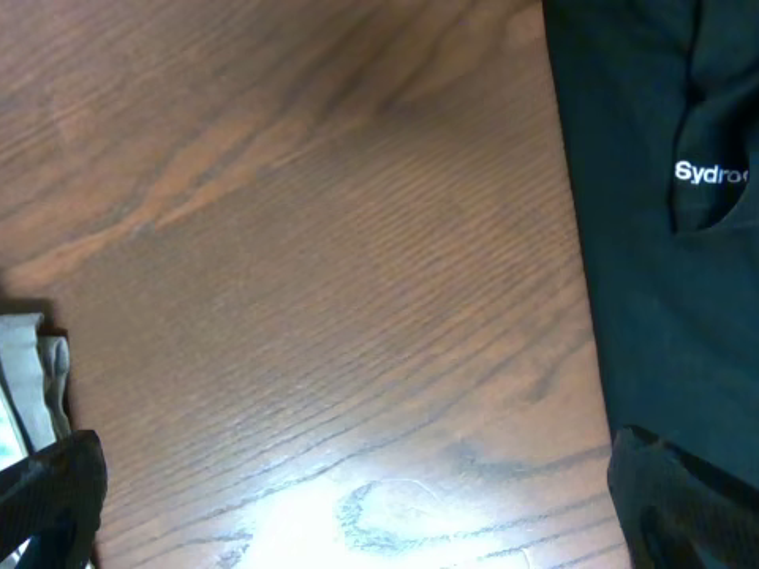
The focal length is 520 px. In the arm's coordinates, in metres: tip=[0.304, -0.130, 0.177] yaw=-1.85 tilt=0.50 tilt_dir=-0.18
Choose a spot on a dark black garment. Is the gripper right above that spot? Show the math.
Dark black garment: pixel (710, 86)
Spot straight below the gripper: (372, 370)
Offset right in the image ≈ 0.172 m
Offset up in the image ≈ 0.148 m
Image right, in the arm's axes = (cos(yaw), sin(yaw)) = (cos(-1.85), sin(-1.85)) = (-0.276, -0.961)
Image up, in the arm's axes = (-sin(yaw), cos(yaw)) = (0.961, -0.276)
Move = offset right × image right + offset up × image up = 0.172 × (-0.276, -0.961) + 0.148 × (0.961, -0.276) = (0.095, -0.206) m
Goal = tip + move = (0.304, -0.130) + (0.095, -0.206) = (0.399, -0.336) m
Length of the move = √(0.095² + (-0.206)²) = 0.227 m
Lined up (within 0.02 m)? 0.227 ≥ 0.02, so no
